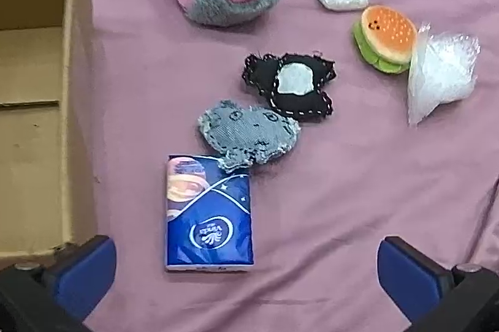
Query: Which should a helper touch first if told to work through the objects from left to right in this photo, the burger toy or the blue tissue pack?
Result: the blue tissue pack
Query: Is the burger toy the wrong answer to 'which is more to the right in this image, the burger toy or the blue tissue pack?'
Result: no
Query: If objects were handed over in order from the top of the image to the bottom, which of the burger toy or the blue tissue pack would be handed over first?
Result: the burger toy
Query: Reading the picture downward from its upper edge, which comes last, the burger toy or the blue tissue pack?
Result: the blue tissue pack
